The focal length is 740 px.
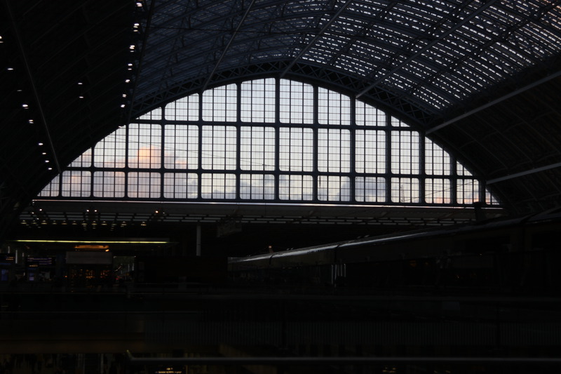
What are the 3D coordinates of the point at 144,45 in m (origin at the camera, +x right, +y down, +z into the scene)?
(-6.88, -7.15, 37.41)

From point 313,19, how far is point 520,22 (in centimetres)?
1681

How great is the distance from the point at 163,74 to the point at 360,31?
17.1 meters

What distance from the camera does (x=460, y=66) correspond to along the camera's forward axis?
2405 inches

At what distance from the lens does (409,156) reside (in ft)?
231

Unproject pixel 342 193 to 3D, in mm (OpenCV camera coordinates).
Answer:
(5799, 590, 68938)

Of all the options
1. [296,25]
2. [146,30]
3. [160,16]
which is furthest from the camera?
[296,25]

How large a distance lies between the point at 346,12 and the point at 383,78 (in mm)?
9222

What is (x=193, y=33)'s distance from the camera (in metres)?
57.2

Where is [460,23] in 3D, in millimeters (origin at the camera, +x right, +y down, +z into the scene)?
(12191, -11074, 50000)

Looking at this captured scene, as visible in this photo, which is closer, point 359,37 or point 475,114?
point 359,37

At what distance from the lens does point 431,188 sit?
70.1 meters

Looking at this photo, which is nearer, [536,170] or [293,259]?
[293,259]

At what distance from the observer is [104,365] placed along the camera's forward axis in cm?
2756

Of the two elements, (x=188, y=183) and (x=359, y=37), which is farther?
(x=188, y=183)

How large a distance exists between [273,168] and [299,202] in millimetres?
3978

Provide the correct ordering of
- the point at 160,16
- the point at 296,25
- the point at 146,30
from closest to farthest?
the point at 146,30 → the point at 160,16 → the point at 296,25

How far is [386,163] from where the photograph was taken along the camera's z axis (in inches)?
2744

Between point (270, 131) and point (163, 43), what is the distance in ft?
58.3

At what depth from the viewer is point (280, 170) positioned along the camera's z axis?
68.4 m

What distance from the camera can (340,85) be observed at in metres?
69.9

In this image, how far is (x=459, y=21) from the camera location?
167 ft

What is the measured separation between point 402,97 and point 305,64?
9.79 metres
